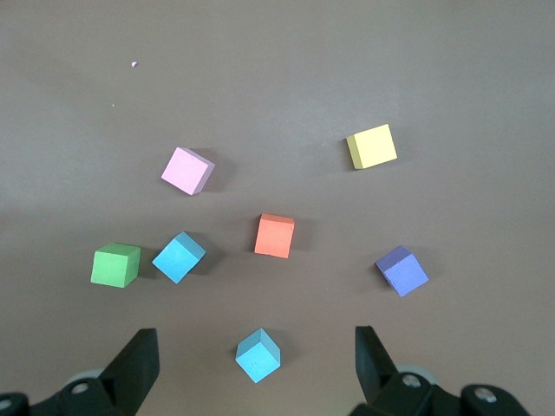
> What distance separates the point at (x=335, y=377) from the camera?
About 682 mm.
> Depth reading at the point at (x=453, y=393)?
About 686 mm.
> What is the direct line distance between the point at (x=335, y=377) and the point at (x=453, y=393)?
About 249 mm.
